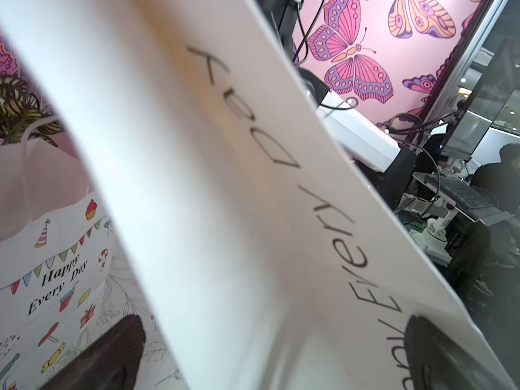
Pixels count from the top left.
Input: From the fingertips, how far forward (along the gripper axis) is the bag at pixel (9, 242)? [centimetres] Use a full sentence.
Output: Depth-wise, along the approach, the bag at pixel (9, 242) lies in front of the fingers by 13.5 cm.
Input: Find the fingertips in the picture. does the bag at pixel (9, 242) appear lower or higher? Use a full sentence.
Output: The bag at pixel (9, 242) is higher in the picture.
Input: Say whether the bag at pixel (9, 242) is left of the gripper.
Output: yes
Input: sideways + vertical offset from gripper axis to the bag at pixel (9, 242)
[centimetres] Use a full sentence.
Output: The sideways and vertical offset from the gripper's axis to the bag at pixel (9, 242) is 24.5 cm left and 7.4 cm down.
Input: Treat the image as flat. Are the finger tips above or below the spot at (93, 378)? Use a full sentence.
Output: The finger tips appear above the spot at (93, 378) in the image.
